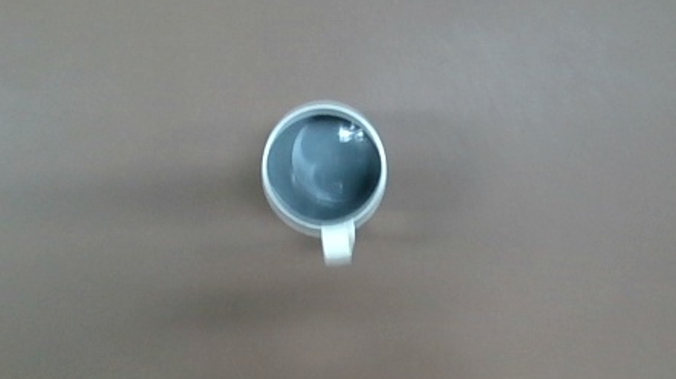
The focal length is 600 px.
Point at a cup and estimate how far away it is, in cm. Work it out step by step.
Position in the image: (323, 169)
Endpoints: (278, 123), (370, 216)
Apparent size = sqrt((370 - 278)^2 + (216 - 123)^2) = 131 px
Actual size: about 9.5 cm
Distance from the camera = focal length * actual size / apparent size = 600 * 9.5 / 131 = 43.5 cm
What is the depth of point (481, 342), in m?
0.509
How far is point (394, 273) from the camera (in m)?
0.498
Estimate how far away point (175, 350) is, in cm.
51.3
